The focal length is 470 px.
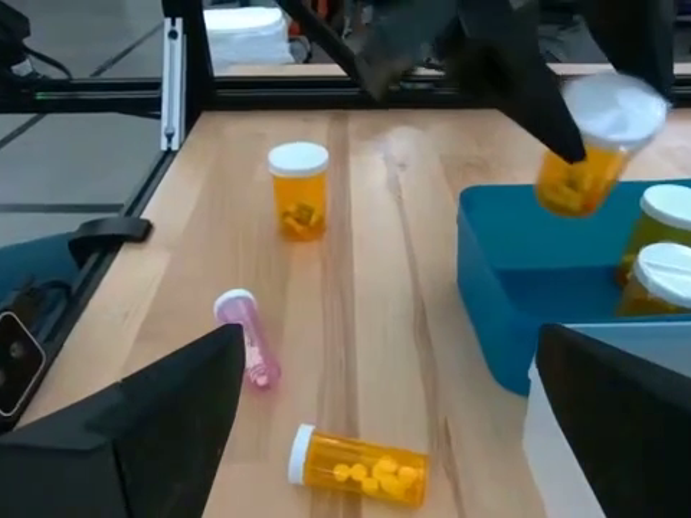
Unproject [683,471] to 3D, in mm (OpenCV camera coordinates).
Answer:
(48, 30, 66)

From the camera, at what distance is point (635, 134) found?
20.1cm

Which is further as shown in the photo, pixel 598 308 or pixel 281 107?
pixel 281 107

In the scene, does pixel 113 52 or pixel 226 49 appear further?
pixel 113 52

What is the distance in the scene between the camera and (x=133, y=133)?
252.6 cm

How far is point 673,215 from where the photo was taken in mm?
280

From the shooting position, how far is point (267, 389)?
0.869 ft

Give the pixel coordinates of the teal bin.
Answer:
(523, 295)

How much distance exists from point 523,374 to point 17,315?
0.279m

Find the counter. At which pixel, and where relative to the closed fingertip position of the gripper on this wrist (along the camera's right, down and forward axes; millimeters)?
(357,288), offset (-2, 2, 222)

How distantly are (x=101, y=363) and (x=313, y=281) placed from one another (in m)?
0.145

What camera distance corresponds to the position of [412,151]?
1.627ft

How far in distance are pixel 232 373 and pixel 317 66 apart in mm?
662

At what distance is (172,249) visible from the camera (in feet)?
1.201

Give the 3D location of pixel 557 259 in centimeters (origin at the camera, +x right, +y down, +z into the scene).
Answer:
(15.6, 0.0, 34.2)

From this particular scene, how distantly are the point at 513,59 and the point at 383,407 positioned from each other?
183 mm

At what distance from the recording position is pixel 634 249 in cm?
31.3

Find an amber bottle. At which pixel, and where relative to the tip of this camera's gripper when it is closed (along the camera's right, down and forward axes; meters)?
(588,144), offset (0.099, -0.071, 0.100)

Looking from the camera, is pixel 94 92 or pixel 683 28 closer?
pixel 94 92

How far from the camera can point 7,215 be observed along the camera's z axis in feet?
6.287
